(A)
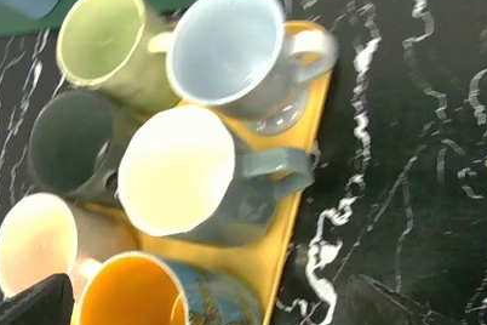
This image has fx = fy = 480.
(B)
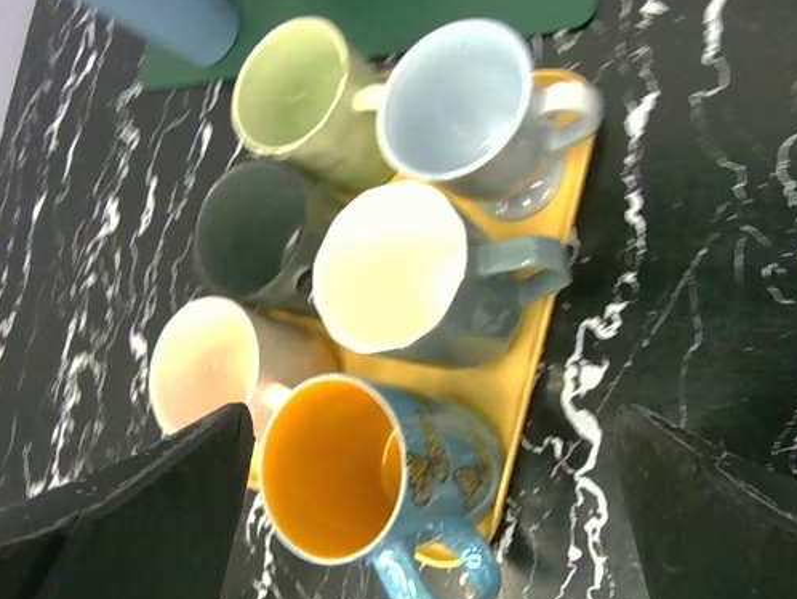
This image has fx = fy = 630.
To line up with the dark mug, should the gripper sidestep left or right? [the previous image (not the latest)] left
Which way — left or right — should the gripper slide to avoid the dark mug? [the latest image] right
